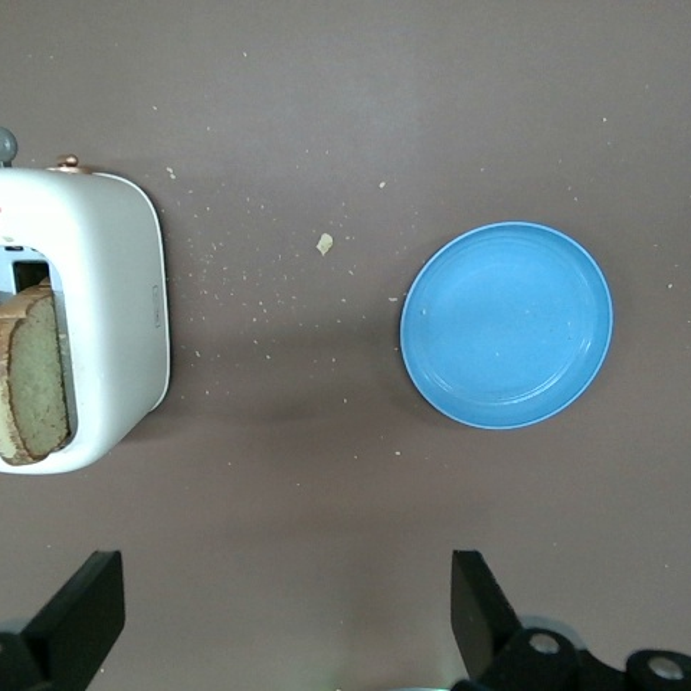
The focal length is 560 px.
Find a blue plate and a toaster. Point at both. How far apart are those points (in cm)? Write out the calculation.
Blue plate: at (507, 327), depth ≈ 54.0 cm
Toaster: at (71, 226), depth ≈ 37.4 cm
Offset across the image ≈ 35.3 cm
Depth offset = 54.0 - 37.4 = 16.6 cm
Straight-line distance = sqrt(offset across the image^2 + depth offset^2) = sqrt(35.3^2 + 16.6^2) = 39.0 cm
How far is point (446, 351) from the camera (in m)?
0.546
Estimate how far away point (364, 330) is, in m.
0.548
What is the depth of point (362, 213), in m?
0.520
